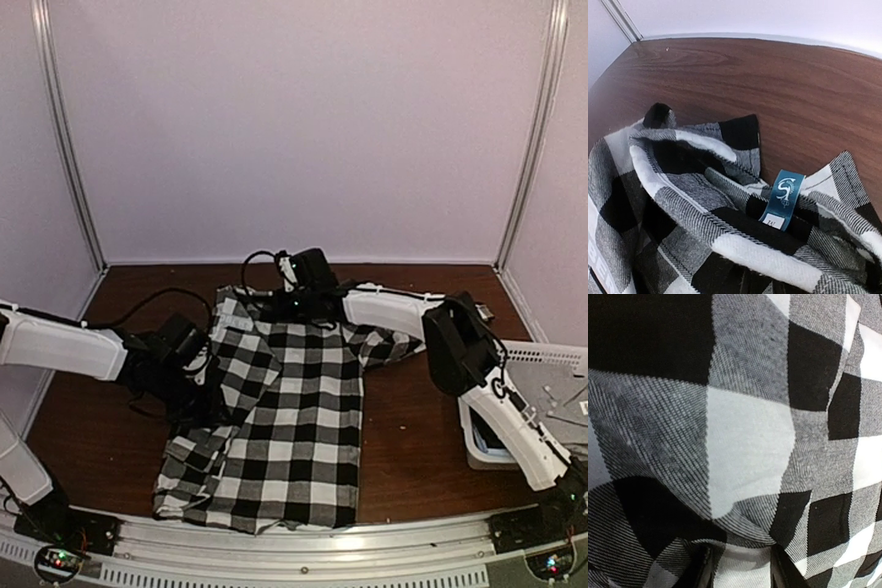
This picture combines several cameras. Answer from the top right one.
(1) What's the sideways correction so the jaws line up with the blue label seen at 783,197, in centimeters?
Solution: Right 1.3 centimeters
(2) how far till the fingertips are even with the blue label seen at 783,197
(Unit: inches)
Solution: 1.2 inches
